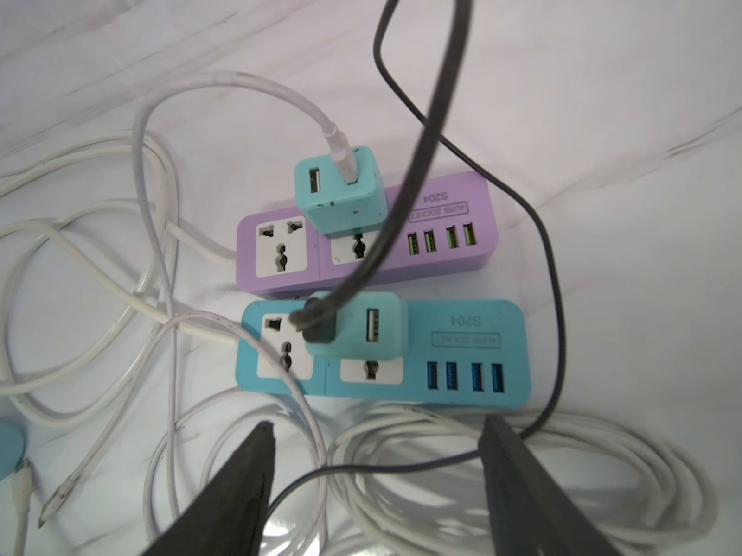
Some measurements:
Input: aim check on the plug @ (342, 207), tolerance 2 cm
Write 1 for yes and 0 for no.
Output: 0
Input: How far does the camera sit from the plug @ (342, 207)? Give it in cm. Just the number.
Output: 14.9
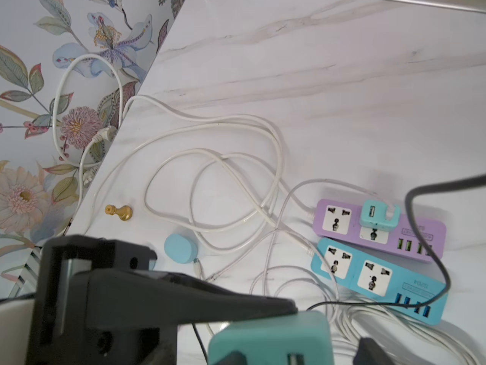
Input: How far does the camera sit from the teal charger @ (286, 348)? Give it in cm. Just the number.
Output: 9.4
